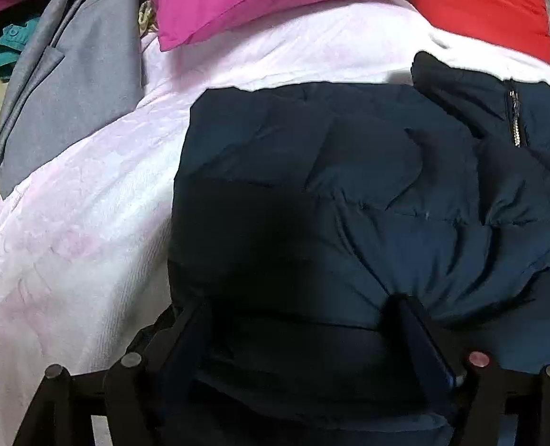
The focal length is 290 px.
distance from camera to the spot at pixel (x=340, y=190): 13 cm
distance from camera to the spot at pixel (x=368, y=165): 13 cm
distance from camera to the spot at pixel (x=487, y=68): 29 cm
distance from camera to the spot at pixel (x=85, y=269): 17 cm
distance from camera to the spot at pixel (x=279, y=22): 30 cm
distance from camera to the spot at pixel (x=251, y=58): 32 cm
